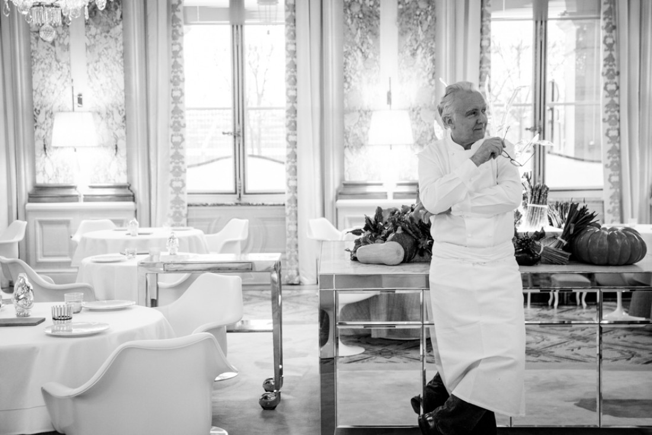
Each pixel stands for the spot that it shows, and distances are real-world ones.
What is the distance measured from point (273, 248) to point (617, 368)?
5.70 meters

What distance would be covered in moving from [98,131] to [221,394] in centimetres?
503

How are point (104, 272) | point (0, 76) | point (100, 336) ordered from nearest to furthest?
point (100, 336) < point (104, 272) < point (0, 76)

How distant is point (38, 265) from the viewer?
8.20m

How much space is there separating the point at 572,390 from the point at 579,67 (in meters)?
6.07

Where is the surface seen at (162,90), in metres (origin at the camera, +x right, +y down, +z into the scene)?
(-1.88, -1.45, 8.01)

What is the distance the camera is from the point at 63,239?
814cm

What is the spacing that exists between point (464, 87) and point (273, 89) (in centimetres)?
607

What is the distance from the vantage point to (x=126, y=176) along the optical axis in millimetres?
8227

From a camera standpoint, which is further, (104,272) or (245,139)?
(245,139)

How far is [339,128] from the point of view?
26.6ft

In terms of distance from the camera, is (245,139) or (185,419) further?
(245,139)

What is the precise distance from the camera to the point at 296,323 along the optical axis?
238 inches

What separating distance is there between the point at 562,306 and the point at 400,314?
2.34 feet

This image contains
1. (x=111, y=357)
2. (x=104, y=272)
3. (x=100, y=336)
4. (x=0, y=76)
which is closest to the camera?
(x=111, y=357)

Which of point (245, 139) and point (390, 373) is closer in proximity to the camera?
point (390, 373)

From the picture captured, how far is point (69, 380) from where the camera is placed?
2.64 m

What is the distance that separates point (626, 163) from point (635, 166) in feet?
0.41

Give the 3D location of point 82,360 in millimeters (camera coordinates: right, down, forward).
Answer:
(-932, 545, 2670)

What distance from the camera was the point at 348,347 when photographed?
3.10 m

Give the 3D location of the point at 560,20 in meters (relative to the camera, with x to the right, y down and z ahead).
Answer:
(2.78, -2.33, 8.27)

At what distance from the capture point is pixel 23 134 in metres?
8.03

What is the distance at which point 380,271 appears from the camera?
122 inches
